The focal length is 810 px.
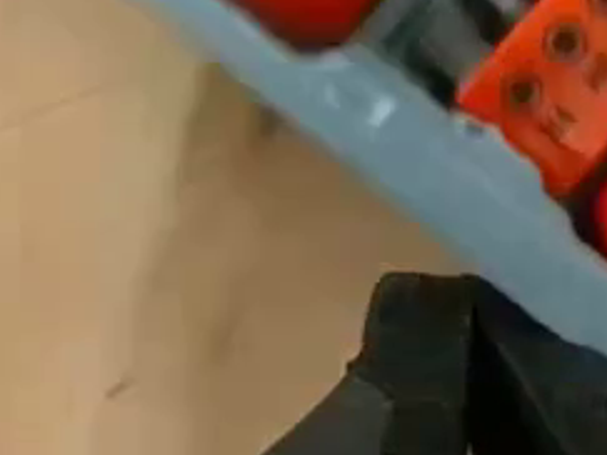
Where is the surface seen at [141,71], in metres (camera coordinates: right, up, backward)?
(-0.018, 0.018, -0.091)

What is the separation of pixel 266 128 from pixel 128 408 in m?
0.036

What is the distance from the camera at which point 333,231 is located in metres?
0.094

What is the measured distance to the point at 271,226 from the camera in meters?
0.094

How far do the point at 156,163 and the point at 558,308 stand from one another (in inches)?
1.84

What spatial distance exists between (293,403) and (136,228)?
0.091ft

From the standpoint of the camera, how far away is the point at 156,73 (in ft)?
0.300

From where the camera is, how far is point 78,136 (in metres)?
0.093

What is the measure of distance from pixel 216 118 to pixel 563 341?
4.4 cm

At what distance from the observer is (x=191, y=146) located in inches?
3.63

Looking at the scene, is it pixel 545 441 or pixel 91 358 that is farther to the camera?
pixel 91 358

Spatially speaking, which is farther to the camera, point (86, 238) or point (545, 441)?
point (86, 238)

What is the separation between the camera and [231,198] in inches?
3.67

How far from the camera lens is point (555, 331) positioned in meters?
0.084

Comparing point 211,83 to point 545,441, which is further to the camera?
point 211,83

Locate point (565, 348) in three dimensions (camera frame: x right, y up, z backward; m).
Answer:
(0.026, -0.012, -0.078)

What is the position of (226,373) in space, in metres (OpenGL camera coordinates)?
(-0.009, -0.017, -0.098)

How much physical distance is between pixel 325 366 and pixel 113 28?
4.6 cm

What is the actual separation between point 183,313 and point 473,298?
0.109ft

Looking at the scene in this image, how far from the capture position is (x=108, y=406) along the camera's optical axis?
0.321 ft

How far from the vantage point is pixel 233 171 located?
93mm
